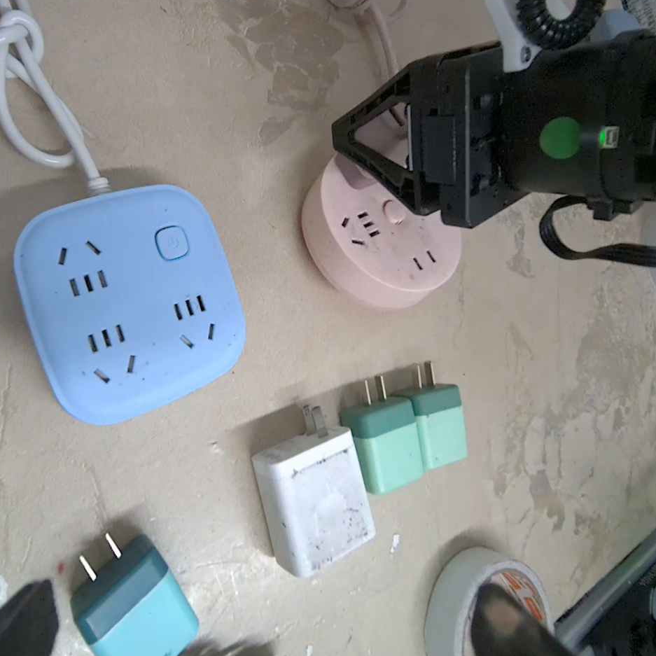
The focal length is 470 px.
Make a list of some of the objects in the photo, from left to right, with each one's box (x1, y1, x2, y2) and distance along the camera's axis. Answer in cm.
1. blue power adapter: [15, 186, 246, 425], 22.2 cm
2. white power adapter: [253, 406, 375, 578], 24.7 cm
3. green power adapter: [340, 376, 424, 495], 27.8 cm
4. green power adapter: [397, 361, 467, 470], 29.9 cm

